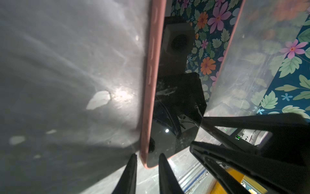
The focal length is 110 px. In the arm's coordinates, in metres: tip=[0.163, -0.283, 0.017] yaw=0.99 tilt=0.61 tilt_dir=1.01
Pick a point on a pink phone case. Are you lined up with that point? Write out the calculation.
Pink phone case: at (150, 84)
Where the gripper would land if it went straight down: (146, 158)
Offset right in the picture ≈ 0.005 m
Offset up in the picture ≈ 0.063 m
Picture right, in the arm's axes = (cos(yaw), sin(yaw)) = (cos(0.99), sin(0.99)) = (0.549, 0.836)
Picture up, in the arm's axes = (-sin(yaw), cos(yaw)) = (-0.836, 0.549)
Move = offset right × picture right + offset up × picture up = 0.005 × (0.549, 0.836) + 0.063 × (-0.836, 0.549) = (-0.050, 0.039) m
Goal = tip + move = (0.163, -0.283) + (-0.050, 0.039) = (0.113, -0.244) m
Length of the move = √((-0.050)² + 0.039²) = 0.063 m
Lined up (within 0.02 m)? 0.063 ≥ 0.02, so no
